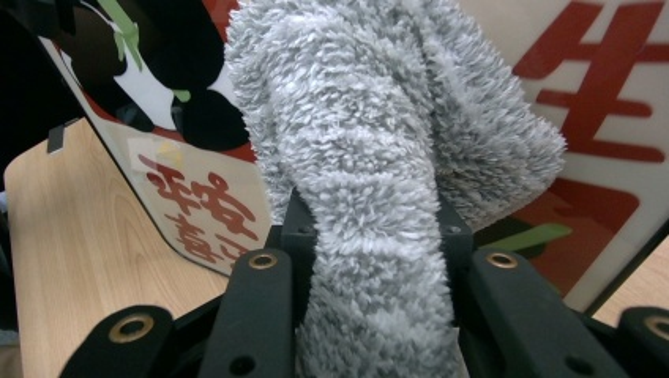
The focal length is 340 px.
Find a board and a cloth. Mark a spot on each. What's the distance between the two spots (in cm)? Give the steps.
Board: at (598, 118), depth ≈ 9.6 cm
Cloth: at (371, 158), depth ≈ 7.6 cm
Gap in the image plane ≈ 6.8 cm
Depth gap = 9.6 − 7.6 = 2.0 cm
Distance = √(gap in the image plane² + depth gap²) = √(6.8² + 2.0²) = 7.1 cm
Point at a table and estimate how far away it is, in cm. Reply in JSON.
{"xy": [71, 237], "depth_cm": 37.0}
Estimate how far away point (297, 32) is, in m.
0.081
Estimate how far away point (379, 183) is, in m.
0.075
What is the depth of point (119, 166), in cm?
25.4
